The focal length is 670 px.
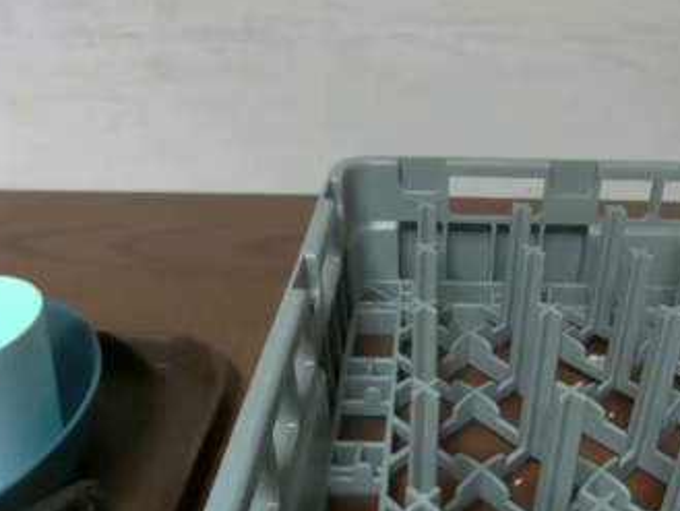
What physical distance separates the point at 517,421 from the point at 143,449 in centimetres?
19.1

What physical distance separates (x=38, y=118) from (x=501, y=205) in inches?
16.42

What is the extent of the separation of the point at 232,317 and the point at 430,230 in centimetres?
14.4

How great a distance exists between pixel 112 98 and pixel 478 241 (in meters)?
0.359

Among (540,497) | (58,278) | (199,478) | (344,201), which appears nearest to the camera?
(540,497)

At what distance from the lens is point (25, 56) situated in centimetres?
60.4

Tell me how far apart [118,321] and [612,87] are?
0.424 metres

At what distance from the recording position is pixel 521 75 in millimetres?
554

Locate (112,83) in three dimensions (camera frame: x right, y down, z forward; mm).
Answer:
(-190, -145, 606)

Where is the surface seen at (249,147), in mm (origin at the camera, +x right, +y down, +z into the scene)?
(-78, -94, 615)

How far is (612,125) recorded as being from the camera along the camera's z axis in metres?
0.560

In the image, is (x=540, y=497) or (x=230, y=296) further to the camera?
(x=230, y=296)

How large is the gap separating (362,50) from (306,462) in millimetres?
388

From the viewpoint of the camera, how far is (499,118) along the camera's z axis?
0.572 m

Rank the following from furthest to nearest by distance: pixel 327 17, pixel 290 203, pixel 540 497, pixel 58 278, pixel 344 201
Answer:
1. pixel 290 203
2. pixel 327 17
3. pixel 58 278
4. pixel 344 201
5. pixel 540 497

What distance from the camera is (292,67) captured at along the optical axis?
0.578 metres

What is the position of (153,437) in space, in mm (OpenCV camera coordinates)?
(-94, 93, 352)

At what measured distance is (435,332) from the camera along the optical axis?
353 millimetres

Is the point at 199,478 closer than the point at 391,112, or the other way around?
the point at 199,478

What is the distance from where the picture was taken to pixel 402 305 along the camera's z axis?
423mm

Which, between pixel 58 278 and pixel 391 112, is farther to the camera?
pixel 391 112

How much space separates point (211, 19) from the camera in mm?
570

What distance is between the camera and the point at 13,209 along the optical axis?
24.50 inches
